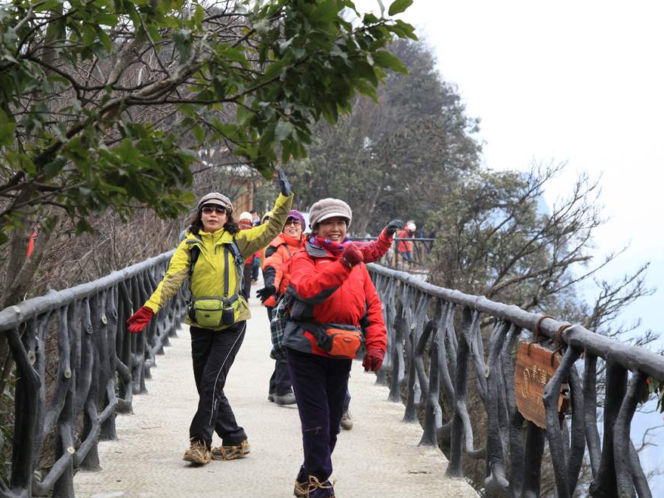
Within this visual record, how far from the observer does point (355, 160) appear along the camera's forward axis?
124ft

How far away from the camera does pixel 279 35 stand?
10.1 ft

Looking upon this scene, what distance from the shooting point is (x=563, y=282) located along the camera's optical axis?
75.0 ft

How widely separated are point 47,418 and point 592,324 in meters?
17.9

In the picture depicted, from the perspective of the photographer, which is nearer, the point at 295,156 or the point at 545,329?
the point at 295,156

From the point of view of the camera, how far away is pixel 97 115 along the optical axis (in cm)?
270

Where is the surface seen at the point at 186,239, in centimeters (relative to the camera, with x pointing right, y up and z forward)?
(-88, 5, 587)

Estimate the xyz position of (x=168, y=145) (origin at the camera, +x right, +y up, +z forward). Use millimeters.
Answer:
(-481, 305, 2867)

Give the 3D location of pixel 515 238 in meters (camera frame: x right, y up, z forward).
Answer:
(4.20, 0.24, 22.41)

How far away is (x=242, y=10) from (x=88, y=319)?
2.37 m

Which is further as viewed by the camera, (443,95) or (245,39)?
(443,95)

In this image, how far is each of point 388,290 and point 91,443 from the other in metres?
4.14

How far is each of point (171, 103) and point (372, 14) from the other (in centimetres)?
70

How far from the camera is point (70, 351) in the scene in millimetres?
4634

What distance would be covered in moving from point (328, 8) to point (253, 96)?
0.47 meters

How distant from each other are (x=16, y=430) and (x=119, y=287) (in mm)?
2553

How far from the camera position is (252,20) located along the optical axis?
3.05 meters

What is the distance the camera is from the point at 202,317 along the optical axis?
5.71m

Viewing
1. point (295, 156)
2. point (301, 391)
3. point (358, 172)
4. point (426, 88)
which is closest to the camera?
point (295, 156)

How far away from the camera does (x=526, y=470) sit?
13.6 feet

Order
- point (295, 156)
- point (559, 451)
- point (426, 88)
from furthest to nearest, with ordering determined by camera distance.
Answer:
point (426, 88) > point (559, 451) > point (295, 156)

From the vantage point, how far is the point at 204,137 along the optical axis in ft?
11.1

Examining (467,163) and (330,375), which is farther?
(467,163)
